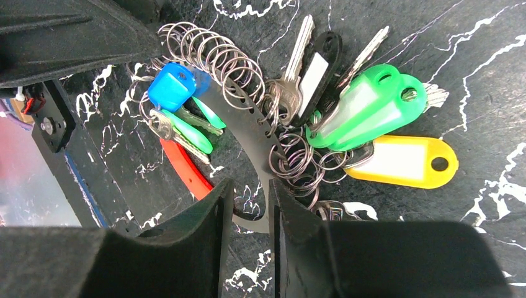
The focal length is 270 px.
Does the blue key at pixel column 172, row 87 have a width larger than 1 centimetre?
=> yes
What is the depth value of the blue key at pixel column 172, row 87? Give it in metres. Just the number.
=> 0.163
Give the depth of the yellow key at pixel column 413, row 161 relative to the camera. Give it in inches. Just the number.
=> 4.6
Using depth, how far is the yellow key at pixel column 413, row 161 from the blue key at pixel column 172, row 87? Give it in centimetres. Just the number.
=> 13.6
